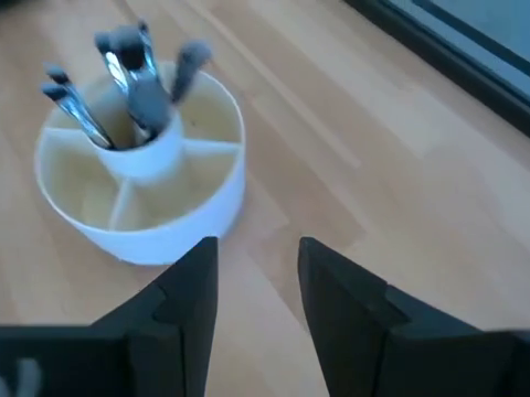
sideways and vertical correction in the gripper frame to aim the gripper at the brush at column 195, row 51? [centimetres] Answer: 3 cm to the left, 6 cm up
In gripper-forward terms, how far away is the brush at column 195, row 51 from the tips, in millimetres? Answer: 121 mm
